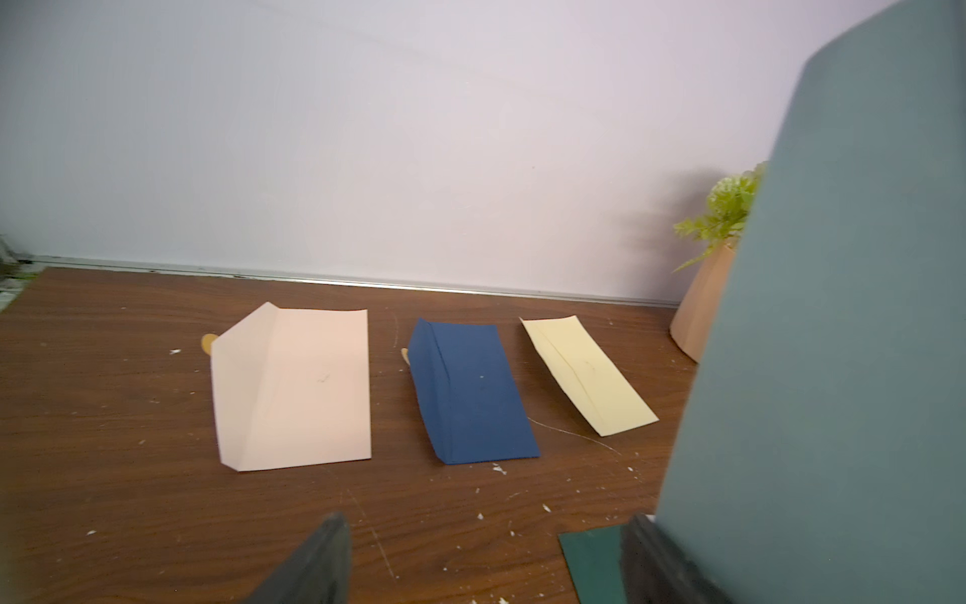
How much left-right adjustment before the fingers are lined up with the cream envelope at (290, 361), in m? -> For the cream envelope at (290, 361): 0.226 meters left.
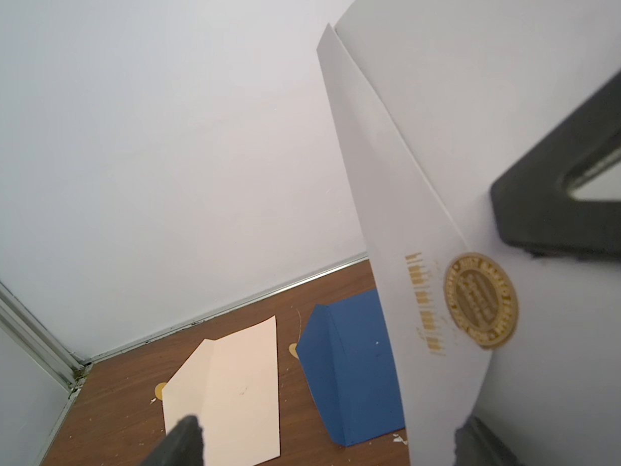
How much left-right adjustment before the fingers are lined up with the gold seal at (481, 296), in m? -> For the gold seal at (481, 296): 0.038 meters right.
